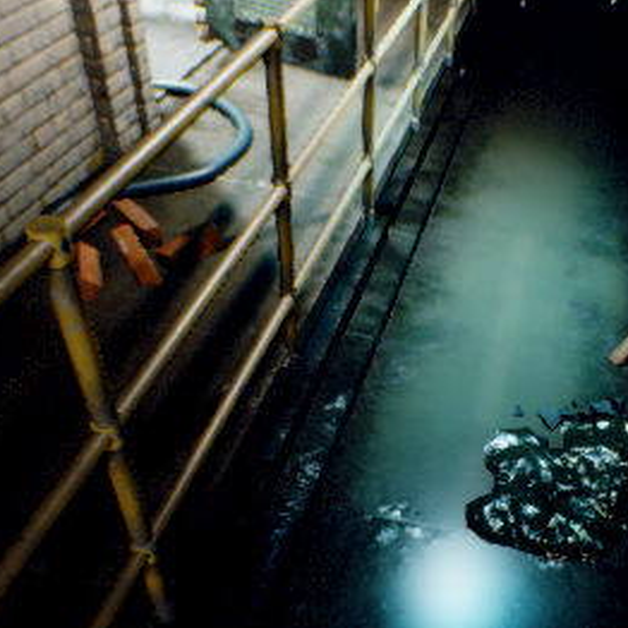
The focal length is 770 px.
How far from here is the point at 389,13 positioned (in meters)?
6.84

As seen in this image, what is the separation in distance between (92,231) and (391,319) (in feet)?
6.30

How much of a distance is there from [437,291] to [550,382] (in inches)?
44.9

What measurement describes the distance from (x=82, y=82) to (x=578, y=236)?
362 centimetres

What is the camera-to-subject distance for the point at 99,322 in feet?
11.4

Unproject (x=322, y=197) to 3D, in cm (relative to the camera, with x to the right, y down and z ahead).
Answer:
(8, -59, 436)

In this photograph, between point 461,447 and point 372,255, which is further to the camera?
point 372,255

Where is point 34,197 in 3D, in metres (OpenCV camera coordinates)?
(-1.23, -0.49, 4.07)

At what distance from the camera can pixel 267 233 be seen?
4057mm

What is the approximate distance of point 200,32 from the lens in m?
6.05

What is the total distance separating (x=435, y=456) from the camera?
413cm

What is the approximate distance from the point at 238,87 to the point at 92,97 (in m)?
1.29

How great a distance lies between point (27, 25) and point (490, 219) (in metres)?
3.49

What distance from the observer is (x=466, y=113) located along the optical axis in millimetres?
7520

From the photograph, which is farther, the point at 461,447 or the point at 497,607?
the point at 461,447

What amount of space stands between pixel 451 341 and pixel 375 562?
181 centimetres

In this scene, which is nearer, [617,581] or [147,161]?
[147,161]

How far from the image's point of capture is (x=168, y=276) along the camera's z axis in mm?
3750

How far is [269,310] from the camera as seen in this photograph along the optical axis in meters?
3.54

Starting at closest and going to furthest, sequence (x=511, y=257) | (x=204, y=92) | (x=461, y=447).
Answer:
1. (x=204, y=92)
2. (x=461, y=447)
3. (x=511, y=257)

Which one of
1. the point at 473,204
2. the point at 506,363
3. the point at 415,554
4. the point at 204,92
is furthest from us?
the point at 473,204

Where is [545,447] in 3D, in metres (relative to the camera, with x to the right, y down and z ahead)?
(1.30, 0.74, 4.13)

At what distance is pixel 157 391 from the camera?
10.2 feet
